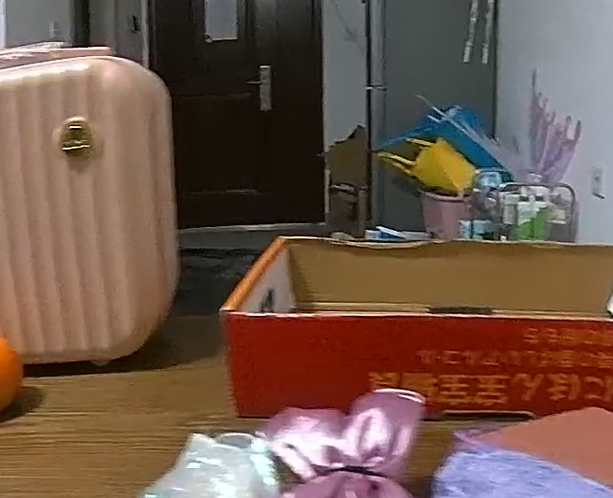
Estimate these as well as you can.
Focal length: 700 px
The orange cardboard box at pixel (x=478, y=355) is at a depth of 40.9cm.
The pink satin bow at pixel (x=342, y=462) is at a depth of 28.4cm.
Pixel (x=503, y=245) is at a depth of 61.8cm.
Pixel (x=62, y=163) is at a depth of 48.7cm.
Pixel (x=532, y=21) is at a depth of 245.8cm.
